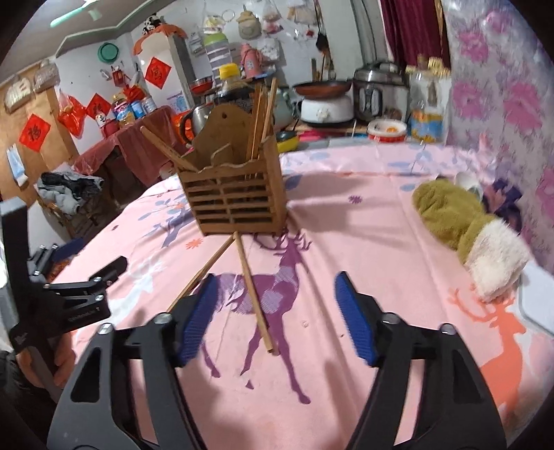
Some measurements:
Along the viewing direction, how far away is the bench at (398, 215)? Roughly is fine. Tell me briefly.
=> 29 cm from the camera.
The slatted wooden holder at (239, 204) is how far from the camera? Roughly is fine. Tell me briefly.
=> Looks like 30 cm.
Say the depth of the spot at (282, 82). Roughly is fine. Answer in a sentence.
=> The depth is 200 cm.
